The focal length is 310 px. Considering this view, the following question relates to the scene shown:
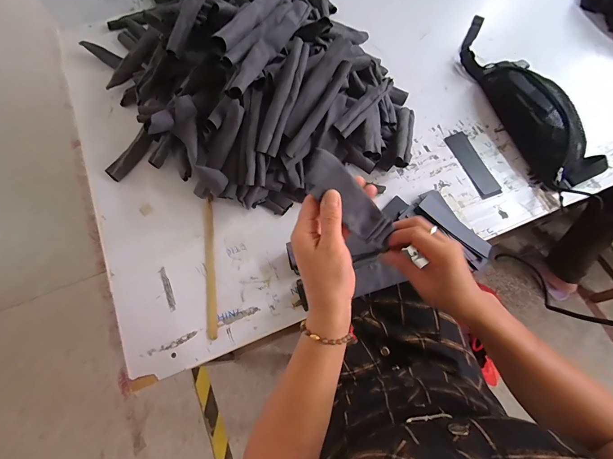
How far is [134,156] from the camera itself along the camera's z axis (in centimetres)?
62.3

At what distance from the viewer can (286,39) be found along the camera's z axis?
21.27 inches

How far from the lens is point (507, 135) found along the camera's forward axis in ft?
2.270

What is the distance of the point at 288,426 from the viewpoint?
1.071 feet

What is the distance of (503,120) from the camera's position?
27.61 inches

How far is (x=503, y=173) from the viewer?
0.657m

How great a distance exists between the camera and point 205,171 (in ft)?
1.685

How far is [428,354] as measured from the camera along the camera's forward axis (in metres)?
0.564

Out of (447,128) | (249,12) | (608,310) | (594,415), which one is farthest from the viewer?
(608,310)

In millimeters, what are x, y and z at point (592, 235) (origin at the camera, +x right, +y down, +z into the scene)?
(1130, 23, 1253)

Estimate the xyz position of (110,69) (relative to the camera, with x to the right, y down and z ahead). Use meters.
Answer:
(-0.449, -0.368, 0.706)

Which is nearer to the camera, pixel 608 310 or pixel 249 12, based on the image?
pixel 249 12

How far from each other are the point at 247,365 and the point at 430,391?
2.884 feet

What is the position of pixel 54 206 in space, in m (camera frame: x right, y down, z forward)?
(-1.009, -0.093, 1.232)

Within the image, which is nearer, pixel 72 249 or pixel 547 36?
pixel 547 36

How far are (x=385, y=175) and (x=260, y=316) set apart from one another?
0.370m

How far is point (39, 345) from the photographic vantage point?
1208 mm

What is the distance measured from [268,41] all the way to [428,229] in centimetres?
41.4

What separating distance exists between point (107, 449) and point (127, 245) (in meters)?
0.996

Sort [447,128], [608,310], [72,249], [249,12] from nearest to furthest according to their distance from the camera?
[249,12]
[447,128]
[72,249]
[608,310]

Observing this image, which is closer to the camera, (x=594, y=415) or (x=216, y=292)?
(x=594, y=415)

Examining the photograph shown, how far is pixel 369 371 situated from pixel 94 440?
1.128 metres

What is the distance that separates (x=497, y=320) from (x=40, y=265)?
1649 mm
